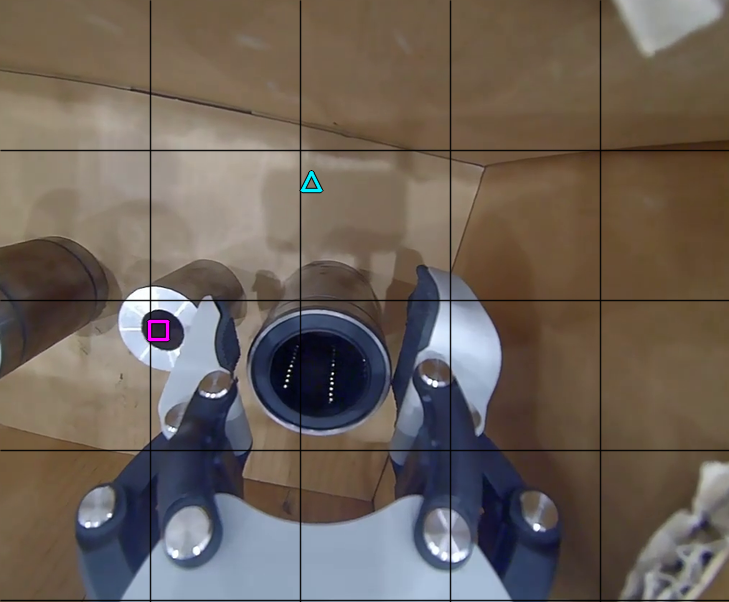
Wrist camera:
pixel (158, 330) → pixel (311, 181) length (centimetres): 9.7
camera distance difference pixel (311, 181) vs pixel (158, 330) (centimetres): 2.6
